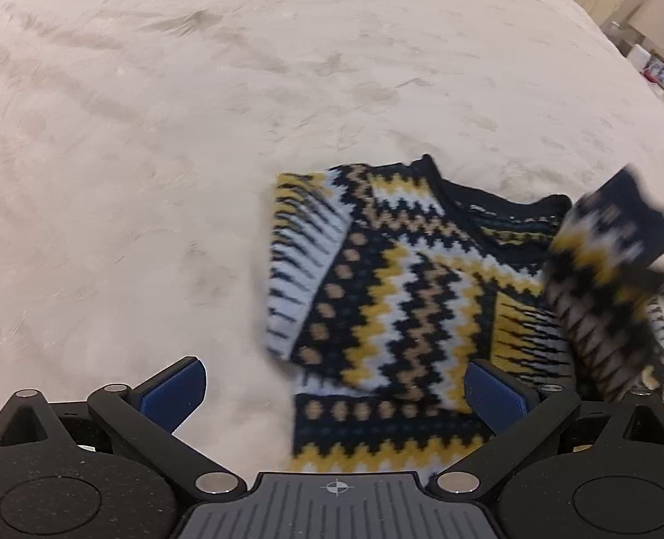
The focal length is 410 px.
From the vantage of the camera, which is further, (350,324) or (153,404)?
(350,324)

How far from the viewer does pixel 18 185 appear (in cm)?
25.9

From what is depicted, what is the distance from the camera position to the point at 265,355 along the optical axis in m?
0.262

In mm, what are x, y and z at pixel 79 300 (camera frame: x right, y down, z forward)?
(-172, 20, 238)

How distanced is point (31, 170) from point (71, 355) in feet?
0.559

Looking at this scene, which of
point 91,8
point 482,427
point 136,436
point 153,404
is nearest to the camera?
point 136,436

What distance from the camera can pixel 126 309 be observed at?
0.247 meters

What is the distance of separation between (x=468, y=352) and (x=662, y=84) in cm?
183.5

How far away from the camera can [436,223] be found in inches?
14.00

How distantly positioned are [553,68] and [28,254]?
867 millimetres

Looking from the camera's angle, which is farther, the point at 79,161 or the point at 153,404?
the point at 79,161

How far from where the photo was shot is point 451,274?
0.325 meters

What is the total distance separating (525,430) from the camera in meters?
0.073

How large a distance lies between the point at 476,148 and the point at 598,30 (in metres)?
1.138

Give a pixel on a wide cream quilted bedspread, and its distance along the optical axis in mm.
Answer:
[175,134], 329 mm

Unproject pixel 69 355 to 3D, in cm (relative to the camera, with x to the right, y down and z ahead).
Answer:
(-17.1, 5.5, 22.0)

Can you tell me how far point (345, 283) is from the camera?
0.292 meters

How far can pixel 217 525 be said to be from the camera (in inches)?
1.99
